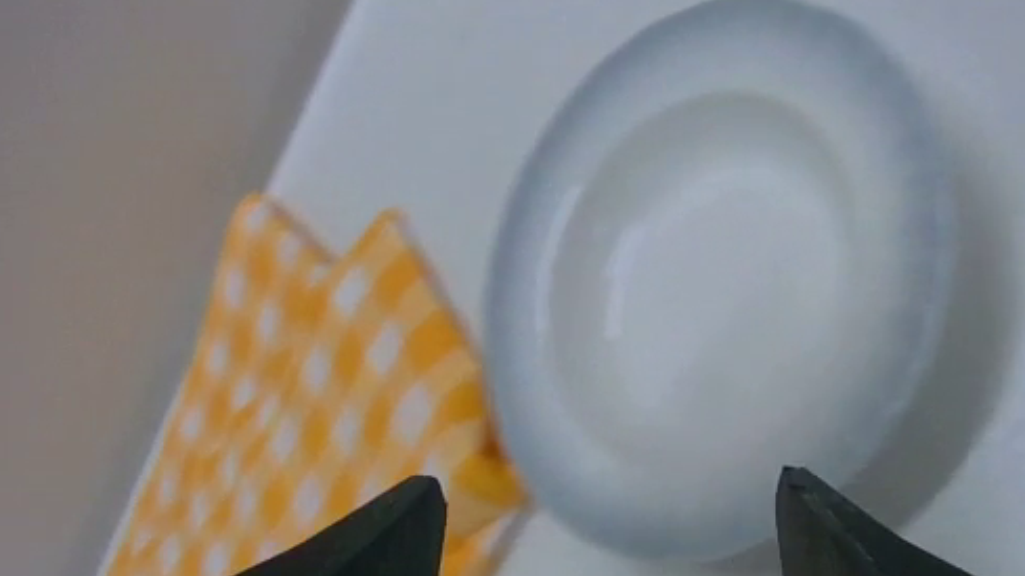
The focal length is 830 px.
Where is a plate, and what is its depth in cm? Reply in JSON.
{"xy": [724, 254], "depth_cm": 29.3}
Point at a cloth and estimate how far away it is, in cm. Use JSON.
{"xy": [332, 384], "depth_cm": 43.7}
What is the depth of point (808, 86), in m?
0.252
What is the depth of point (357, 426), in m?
0.414
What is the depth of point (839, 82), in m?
0.243
